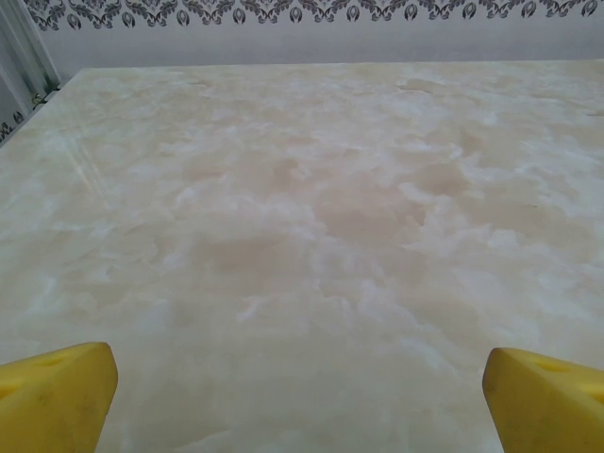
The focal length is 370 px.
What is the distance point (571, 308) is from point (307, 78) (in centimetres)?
30.1

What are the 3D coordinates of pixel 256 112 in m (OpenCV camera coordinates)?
(-0.036, -0.105, 0.335)

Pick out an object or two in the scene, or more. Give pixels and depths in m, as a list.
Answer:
- patterned back wall [377,38]: 0.400 m

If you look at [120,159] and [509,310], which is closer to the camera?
[509,310]

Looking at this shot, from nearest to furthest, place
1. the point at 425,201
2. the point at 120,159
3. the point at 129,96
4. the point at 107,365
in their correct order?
the point at 107,365, the point at 425,201, the point at 120,159, the point at 129,96

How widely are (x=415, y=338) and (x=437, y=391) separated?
1.01 inches

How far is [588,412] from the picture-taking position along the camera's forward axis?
6.3 centimetres

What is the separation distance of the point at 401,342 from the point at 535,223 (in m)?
0.125

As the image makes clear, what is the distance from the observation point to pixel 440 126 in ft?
1.009

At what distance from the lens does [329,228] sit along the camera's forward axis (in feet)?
0.760

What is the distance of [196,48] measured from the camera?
0.415m

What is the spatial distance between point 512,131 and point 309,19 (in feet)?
0.769

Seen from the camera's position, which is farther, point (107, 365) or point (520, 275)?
point (520, 275)

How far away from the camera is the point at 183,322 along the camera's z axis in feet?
0.623

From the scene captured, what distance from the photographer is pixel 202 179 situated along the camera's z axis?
27.0 centimetres

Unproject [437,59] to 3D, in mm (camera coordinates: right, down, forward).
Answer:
(159, -190, 412)

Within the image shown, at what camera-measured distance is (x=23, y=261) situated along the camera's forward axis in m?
0.222

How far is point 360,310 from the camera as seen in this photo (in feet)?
0.626
